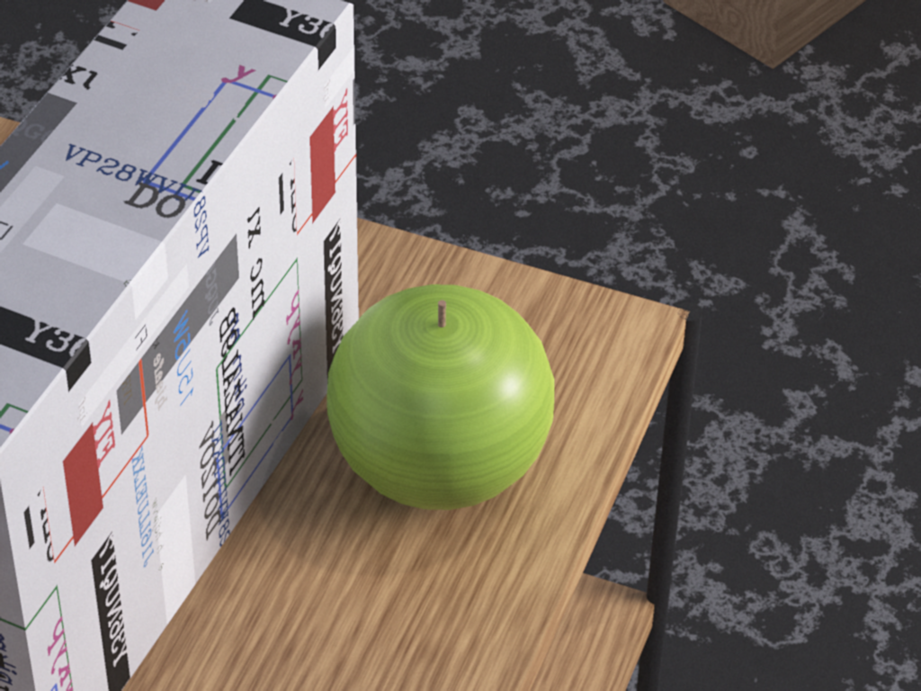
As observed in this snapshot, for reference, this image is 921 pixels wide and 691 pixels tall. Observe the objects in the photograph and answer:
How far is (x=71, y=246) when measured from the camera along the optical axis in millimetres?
777

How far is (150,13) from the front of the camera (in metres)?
0.846

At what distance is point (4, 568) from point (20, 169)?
11.9cm

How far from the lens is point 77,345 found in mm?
751

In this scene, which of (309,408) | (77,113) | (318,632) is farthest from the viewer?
(309,408)

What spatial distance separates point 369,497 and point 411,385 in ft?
0.214

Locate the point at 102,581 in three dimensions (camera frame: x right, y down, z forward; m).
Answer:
(-0.107, 0.071, 0.821)

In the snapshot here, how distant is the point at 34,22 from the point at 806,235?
2.598 ft

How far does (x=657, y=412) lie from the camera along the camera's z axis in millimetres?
2373

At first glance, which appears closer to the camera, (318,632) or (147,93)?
(147,93)

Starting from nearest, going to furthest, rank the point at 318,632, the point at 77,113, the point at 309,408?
the point at 77,113, the point at 318,632, the point at 309,408

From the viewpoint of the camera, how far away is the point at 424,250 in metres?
1.001

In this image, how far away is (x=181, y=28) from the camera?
2.762 ft

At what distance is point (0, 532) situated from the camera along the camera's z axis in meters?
0.749

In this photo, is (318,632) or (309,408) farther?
(309,408)

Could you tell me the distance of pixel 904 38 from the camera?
2713mm

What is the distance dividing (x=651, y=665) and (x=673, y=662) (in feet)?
3.514

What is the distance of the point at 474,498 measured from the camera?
892 mm

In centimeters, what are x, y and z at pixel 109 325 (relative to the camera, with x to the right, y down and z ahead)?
(-9.8, -0.6, 76.2)

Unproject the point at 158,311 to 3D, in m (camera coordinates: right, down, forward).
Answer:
(-0.087, -0.010, 0.791)

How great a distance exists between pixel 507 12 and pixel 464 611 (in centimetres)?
188.8

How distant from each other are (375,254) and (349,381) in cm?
12.4
